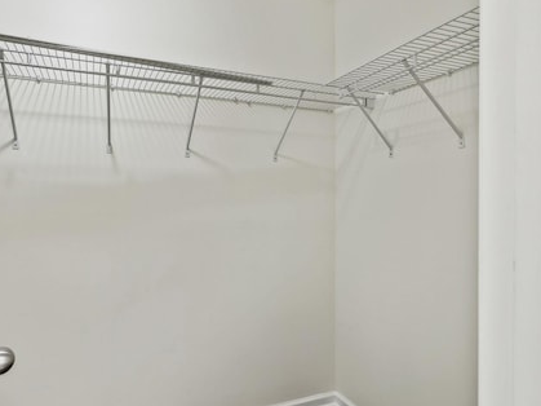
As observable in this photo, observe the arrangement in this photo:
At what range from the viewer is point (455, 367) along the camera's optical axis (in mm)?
1428

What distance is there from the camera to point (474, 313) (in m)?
1.36

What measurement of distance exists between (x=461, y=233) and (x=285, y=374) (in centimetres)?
120

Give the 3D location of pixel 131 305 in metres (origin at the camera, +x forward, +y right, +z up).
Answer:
(1.54, -0.69, -0.50)

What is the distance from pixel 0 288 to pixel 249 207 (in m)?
1.22

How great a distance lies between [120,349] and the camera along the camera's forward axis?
4.95 feet

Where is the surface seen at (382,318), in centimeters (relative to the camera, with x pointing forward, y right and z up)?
(176, 56, -59)

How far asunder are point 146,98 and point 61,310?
42.5 inches

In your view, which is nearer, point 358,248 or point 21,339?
point 21,339

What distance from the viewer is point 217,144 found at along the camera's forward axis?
175cm

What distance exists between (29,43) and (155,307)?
1.21 meters

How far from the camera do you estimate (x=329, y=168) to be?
2.08m

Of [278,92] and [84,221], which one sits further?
[278,92]

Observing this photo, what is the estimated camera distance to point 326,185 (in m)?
2.07

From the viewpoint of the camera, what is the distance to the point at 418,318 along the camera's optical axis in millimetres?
1577

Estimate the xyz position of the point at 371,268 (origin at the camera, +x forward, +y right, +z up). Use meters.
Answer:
(1.83, 0.52, -0.35)

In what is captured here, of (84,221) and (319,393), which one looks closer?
(84,221)

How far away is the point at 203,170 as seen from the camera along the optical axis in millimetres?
1712

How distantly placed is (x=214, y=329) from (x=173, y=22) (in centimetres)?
160

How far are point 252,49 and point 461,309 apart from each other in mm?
1600

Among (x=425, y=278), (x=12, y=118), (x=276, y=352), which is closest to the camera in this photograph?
(x=12, y=118)

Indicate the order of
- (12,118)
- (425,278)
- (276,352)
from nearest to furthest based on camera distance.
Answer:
(12,118) → (425,278) → (276,352)

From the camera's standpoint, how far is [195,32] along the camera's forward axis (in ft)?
5.55
